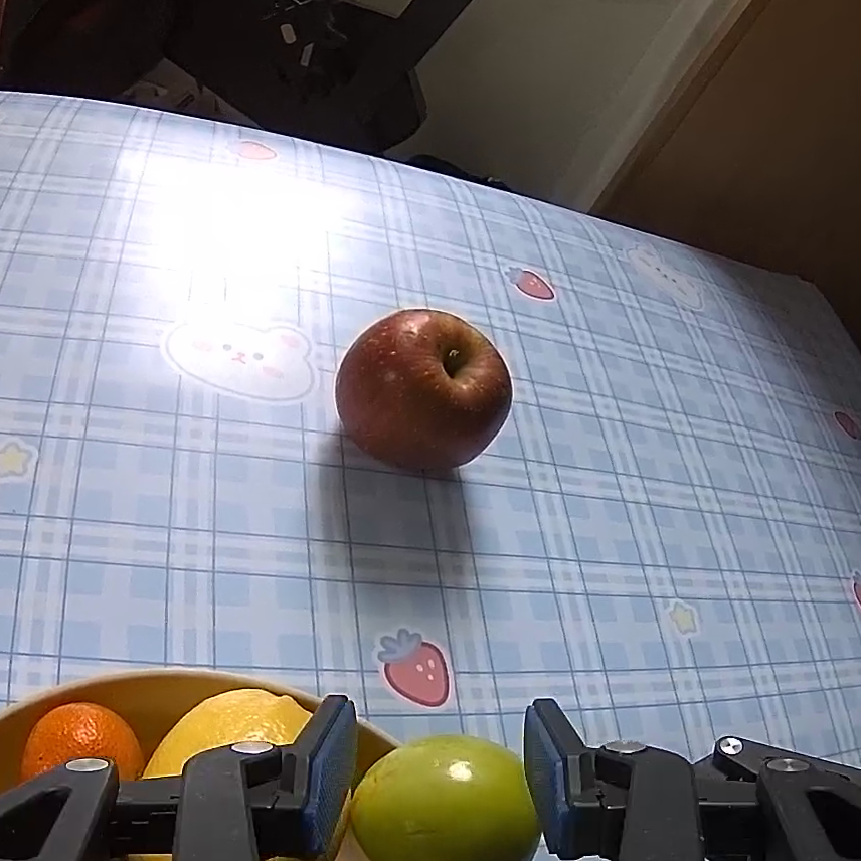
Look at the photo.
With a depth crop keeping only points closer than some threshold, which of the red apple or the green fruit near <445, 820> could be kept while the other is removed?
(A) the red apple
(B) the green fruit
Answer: B
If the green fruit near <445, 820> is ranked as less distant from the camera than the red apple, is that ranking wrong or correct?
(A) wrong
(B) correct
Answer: B
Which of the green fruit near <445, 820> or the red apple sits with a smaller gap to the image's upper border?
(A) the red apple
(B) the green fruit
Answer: A
